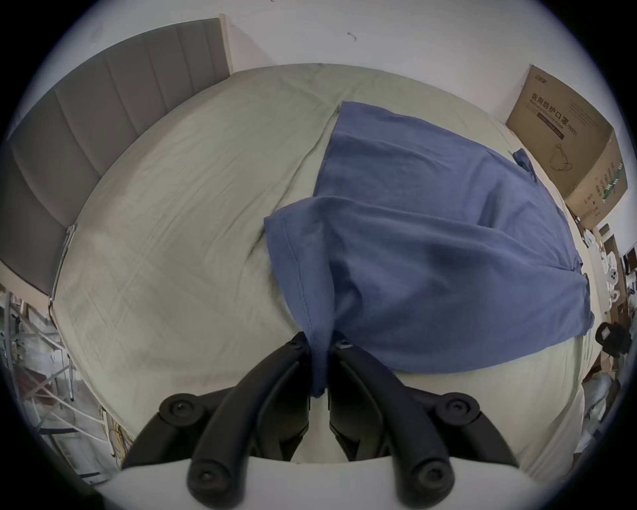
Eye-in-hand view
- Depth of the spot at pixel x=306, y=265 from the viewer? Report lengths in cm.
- Around 11.5 centimeters.
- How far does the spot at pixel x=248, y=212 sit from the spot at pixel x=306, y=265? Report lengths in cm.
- Around 7.5 centimeters.
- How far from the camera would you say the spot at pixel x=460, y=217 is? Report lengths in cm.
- Around 15.2 centimeters.
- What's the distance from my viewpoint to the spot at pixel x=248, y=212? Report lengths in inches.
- Around 5.9 inches.
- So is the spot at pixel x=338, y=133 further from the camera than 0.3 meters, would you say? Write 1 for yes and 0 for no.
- 0
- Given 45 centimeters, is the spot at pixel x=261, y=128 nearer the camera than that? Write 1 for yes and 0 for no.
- 1
